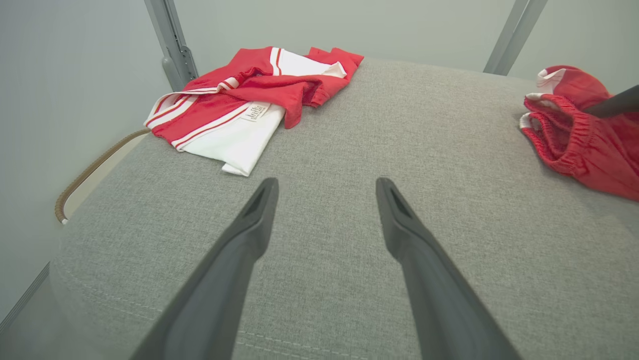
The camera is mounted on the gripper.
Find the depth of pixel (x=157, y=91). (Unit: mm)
702 mm
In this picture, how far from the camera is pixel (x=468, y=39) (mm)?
668 mm
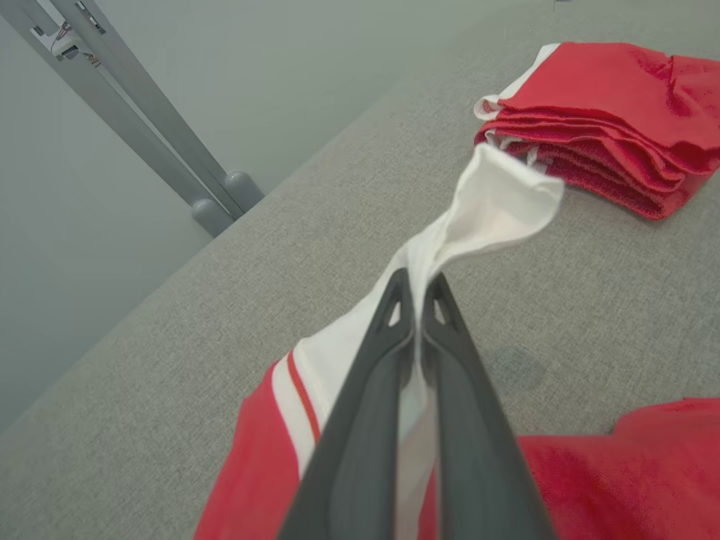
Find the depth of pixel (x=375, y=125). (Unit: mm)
366 mm
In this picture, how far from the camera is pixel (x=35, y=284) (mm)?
502 mm
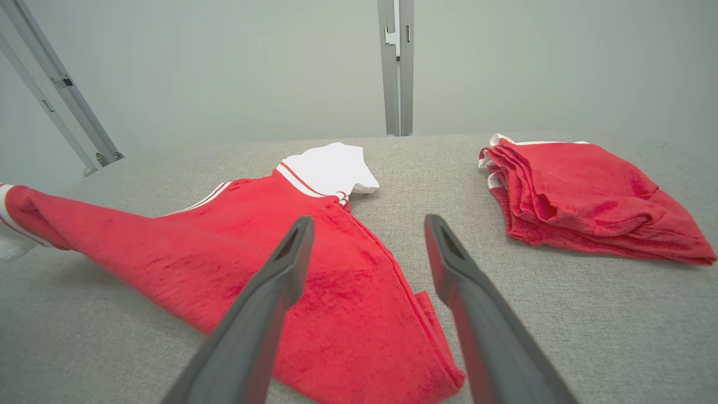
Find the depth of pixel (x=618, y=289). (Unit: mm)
213 mm
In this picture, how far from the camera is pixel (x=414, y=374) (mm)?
180 mm
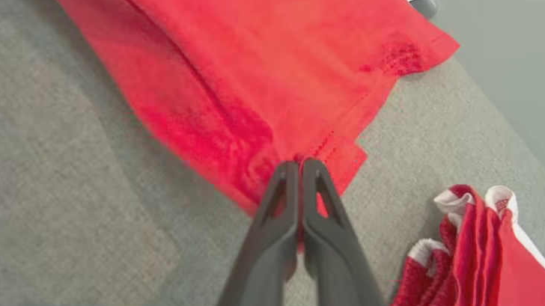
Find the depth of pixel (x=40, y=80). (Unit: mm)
159 mm
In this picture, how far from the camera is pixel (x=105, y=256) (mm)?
153 mm
